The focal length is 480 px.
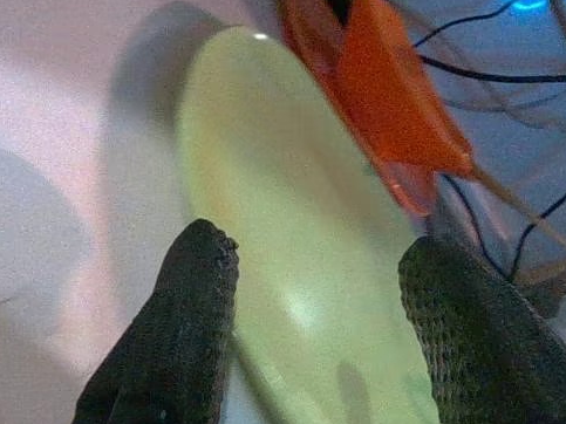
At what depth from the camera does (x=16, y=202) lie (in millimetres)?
115

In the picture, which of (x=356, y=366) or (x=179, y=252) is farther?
(x=356, y=366)

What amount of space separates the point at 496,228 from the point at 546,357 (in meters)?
0.64

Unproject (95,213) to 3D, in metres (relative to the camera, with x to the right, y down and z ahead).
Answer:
(-0.053, 0.001, 0.133)

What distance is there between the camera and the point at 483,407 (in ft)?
0.22

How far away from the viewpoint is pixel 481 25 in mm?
526

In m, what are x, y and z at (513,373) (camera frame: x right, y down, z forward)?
(0.031, 0.022, 0.062)

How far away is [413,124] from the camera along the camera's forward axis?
1.119 feet

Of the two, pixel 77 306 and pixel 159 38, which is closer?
pixel 77 306

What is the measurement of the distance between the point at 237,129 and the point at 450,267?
0.14 m

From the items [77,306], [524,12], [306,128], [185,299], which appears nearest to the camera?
[185,299]

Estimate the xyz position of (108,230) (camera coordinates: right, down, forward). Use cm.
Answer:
(-4.9, 0.5, 13.3)

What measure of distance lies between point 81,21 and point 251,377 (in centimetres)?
13.2

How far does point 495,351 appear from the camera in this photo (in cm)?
6.6

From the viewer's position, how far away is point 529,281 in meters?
0.66

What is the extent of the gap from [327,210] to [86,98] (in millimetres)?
138

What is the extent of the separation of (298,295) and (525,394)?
0.12 m

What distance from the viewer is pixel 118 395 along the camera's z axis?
61 millimetres

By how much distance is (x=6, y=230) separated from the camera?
0.11 m

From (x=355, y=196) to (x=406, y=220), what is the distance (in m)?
0.06

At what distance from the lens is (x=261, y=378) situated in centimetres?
13.1

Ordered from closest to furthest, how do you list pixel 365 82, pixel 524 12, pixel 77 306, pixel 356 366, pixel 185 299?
pixel 185 299, pixel 77 306, pixel 356 366, pixel 365 82, pixel 524 12

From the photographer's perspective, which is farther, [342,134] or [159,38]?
[342,134]
